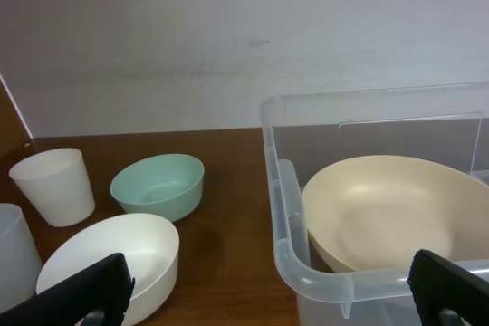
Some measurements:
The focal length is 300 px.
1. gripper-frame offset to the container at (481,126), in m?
Right by 0.276 m, down by 0.053 m, forward by 0.300 m
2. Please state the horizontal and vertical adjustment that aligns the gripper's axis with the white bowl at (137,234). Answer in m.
Left by 0.147 m, down by 0.135 m
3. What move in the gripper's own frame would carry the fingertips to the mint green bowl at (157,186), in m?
Left by 0.172 m, down by 0.148 m, forward by 0.301 m
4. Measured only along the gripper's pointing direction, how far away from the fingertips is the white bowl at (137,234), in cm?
17.8 cm
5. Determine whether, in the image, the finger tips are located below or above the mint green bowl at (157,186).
Below
